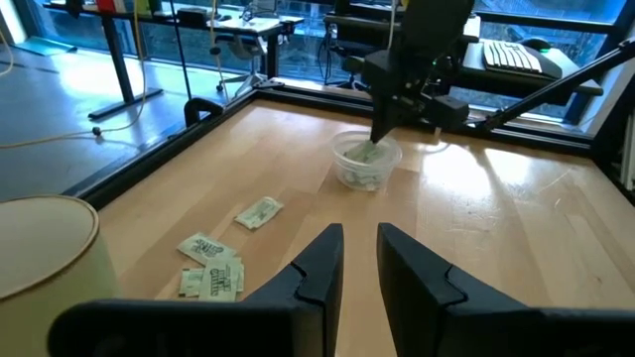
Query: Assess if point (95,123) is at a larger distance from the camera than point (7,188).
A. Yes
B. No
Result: A
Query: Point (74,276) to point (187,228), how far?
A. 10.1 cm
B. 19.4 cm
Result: B
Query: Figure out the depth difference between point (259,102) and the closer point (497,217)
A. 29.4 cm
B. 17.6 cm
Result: A
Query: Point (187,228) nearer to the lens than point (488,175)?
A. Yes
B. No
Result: A
